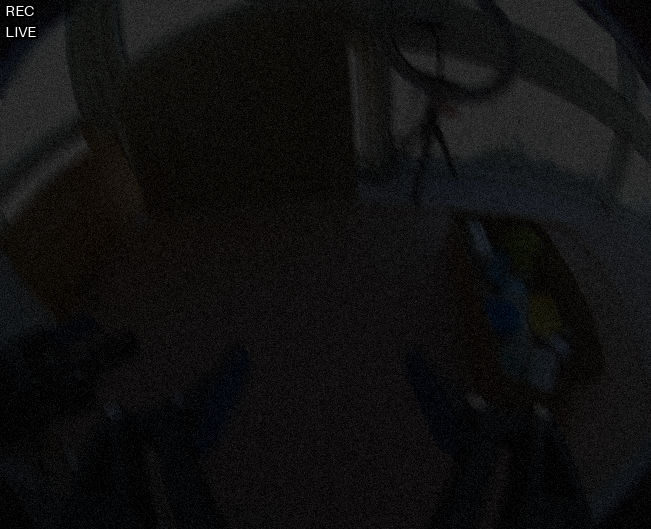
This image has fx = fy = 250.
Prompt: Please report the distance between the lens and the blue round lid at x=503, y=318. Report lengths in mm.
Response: 218 mm

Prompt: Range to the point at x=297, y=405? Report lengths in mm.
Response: 233 mm

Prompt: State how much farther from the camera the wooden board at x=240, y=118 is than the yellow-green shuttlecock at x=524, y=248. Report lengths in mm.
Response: 120 mm

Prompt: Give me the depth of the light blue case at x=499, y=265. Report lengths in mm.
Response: 307 mm

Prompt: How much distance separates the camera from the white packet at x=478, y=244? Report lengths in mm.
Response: 271 mm

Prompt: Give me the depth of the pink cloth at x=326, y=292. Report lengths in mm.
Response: 327 mm

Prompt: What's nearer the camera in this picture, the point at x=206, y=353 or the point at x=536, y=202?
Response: the point at x=206, y=353

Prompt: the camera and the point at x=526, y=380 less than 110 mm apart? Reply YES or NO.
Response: NO

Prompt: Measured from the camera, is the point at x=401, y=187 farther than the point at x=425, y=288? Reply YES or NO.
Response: YES

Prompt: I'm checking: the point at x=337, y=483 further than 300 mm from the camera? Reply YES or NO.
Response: NO

